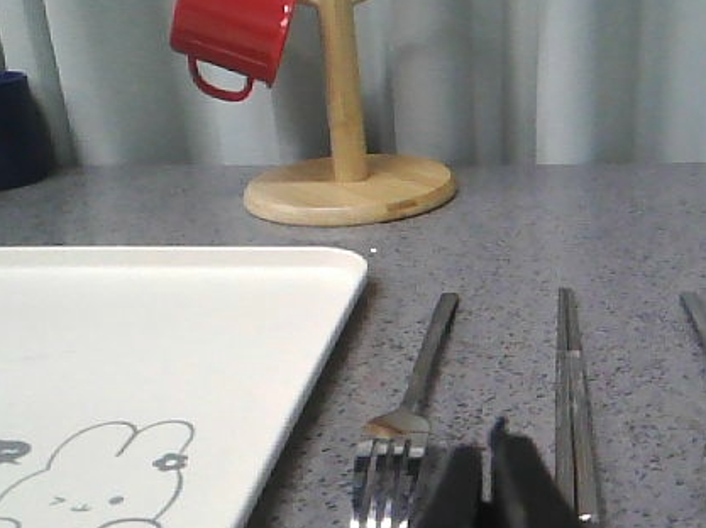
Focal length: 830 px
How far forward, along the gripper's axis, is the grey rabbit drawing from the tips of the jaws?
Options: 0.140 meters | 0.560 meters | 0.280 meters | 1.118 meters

0.140 meters

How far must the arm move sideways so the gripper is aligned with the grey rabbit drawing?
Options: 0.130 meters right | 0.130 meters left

0.130 meters left

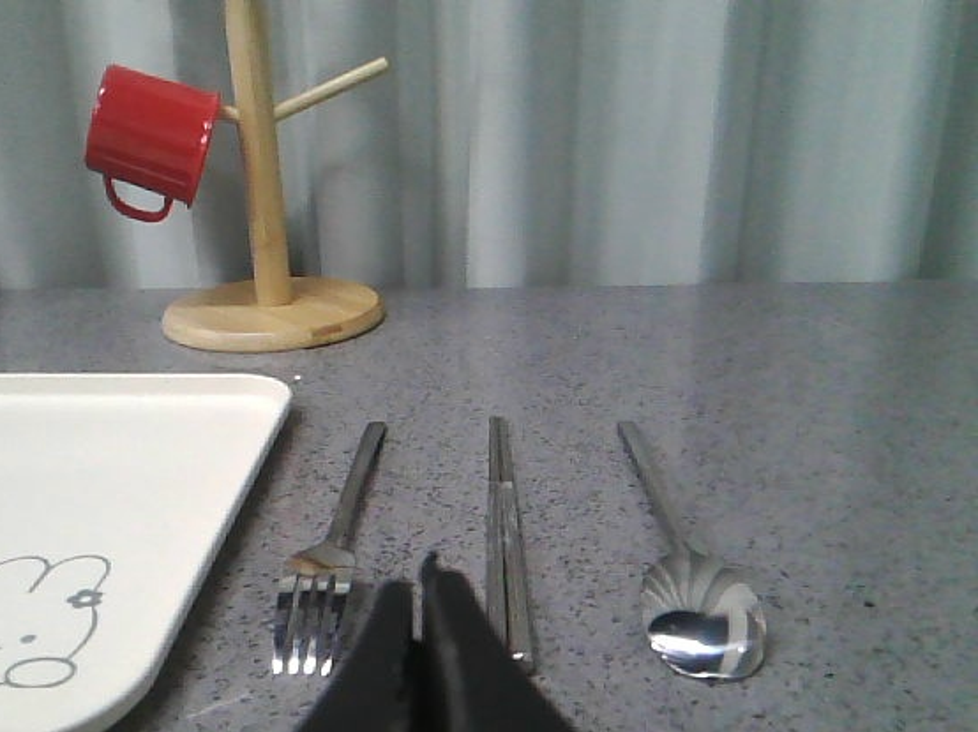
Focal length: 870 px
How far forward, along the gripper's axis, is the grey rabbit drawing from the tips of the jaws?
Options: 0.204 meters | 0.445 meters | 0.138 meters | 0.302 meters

0.138 meters

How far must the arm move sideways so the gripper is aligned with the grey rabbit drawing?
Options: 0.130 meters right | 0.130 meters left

0.130 meters left

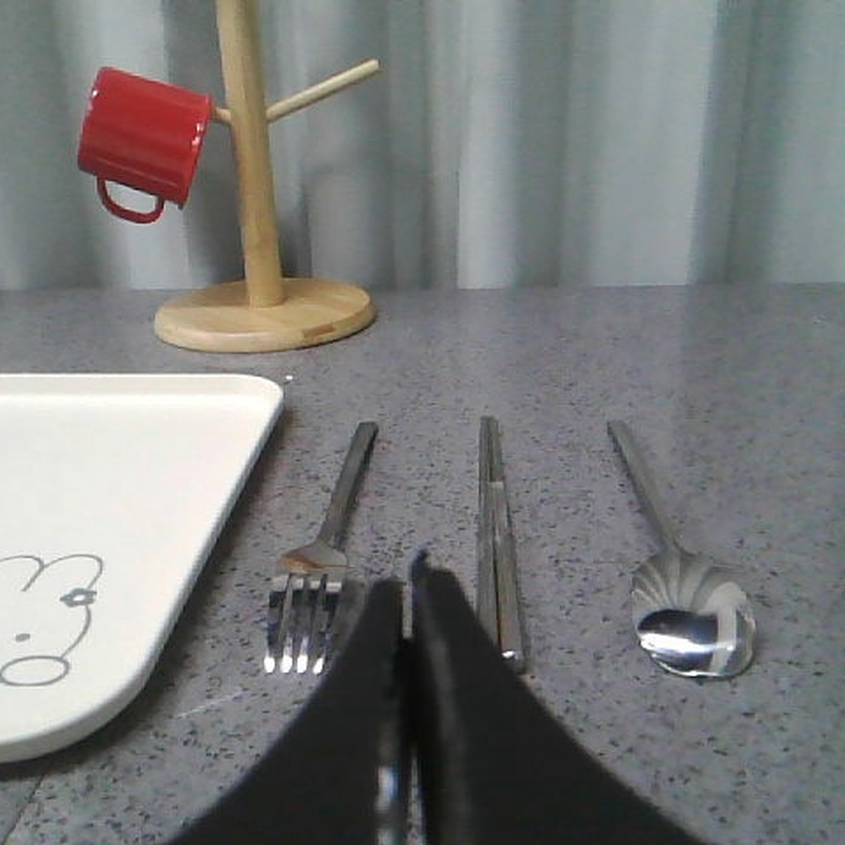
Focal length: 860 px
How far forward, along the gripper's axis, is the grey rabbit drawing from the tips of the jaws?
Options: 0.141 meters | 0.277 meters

0.141 meters

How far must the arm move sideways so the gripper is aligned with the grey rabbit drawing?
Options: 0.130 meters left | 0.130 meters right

0.130 meters left

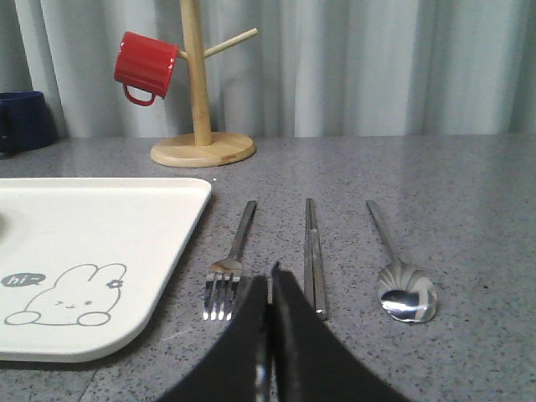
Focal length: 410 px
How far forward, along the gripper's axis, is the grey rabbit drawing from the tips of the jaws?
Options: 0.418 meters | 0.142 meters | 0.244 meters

0.142 meters

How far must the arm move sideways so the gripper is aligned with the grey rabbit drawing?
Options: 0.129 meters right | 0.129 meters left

0.129 meters left

